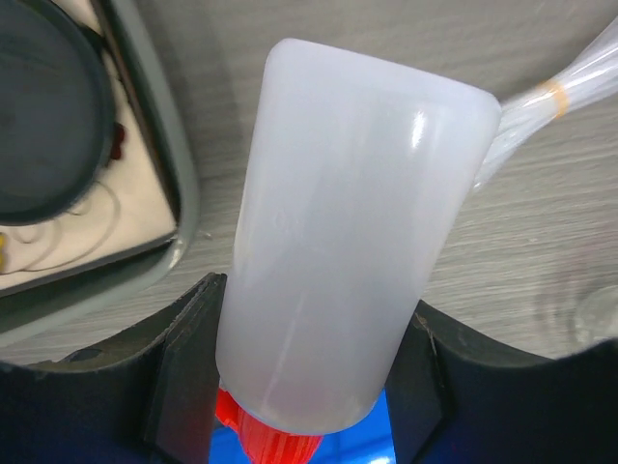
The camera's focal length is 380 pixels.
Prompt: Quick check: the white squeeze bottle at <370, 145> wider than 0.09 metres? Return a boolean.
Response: false

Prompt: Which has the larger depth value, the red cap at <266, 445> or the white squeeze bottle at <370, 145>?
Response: the red cap

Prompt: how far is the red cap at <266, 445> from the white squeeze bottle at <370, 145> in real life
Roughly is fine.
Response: 4 inches

